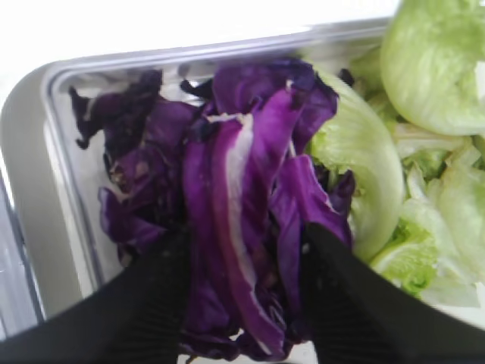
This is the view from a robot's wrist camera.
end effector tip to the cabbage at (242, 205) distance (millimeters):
20
